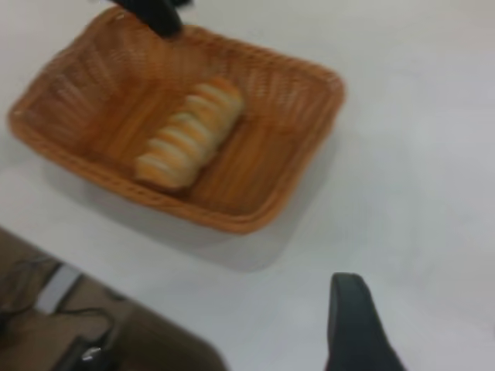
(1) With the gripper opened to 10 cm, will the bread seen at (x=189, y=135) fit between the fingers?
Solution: yes
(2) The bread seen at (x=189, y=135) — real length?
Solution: 13.5 cm
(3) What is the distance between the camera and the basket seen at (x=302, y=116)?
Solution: 50.2 cm
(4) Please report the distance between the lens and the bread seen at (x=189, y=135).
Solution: 47.1 cm
